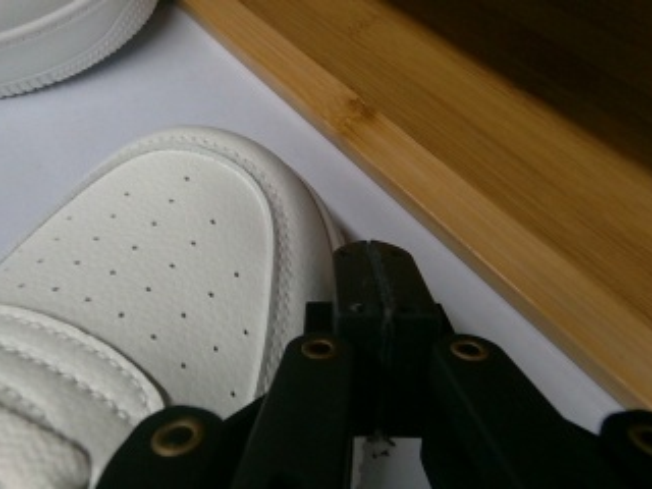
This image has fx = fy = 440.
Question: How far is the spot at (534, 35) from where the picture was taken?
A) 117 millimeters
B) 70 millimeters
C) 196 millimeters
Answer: C)

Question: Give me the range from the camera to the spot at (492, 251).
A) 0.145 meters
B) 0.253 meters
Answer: A)

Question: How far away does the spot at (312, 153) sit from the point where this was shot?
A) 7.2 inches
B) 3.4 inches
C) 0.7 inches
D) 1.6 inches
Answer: A)

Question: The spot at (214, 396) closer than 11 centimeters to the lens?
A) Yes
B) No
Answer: A)

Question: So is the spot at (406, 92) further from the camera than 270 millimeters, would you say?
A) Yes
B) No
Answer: B)

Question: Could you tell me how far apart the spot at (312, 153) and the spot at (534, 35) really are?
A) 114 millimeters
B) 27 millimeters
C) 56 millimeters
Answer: A)

